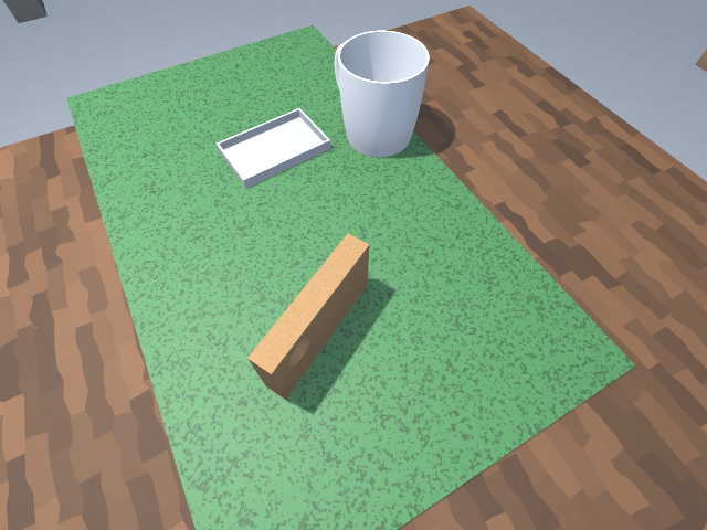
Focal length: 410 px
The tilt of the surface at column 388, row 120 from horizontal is 87°.
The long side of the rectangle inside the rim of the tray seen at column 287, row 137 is 10.1 cm.
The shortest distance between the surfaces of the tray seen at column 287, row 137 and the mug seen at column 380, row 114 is 2.0 cm.
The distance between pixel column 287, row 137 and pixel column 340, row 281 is 24.2 cm.
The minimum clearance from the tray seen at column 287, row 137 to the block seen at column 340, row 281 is 14.8 cm.
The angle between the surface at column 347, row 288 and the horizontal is 90°.
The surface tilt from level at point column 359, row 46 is 90°.
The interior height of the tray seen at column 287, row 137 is 1.0 cm.
